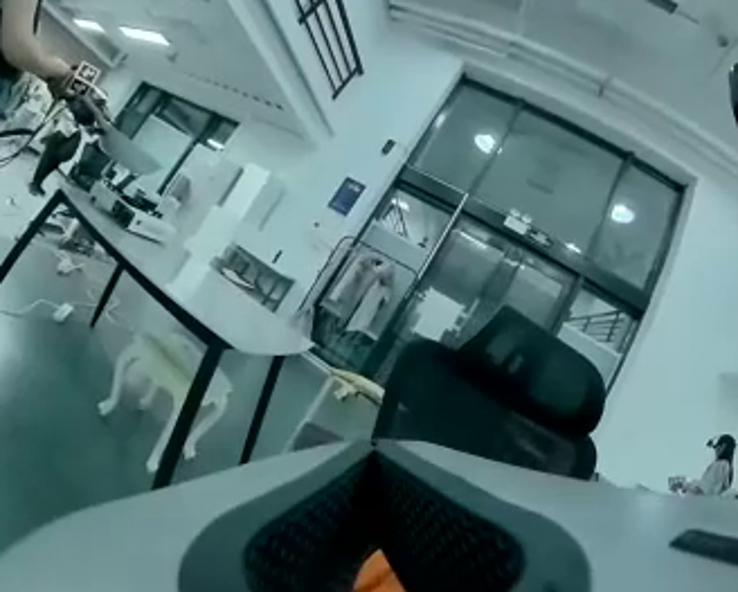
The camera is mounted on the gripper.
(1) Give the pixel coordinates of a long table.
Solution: 181,305
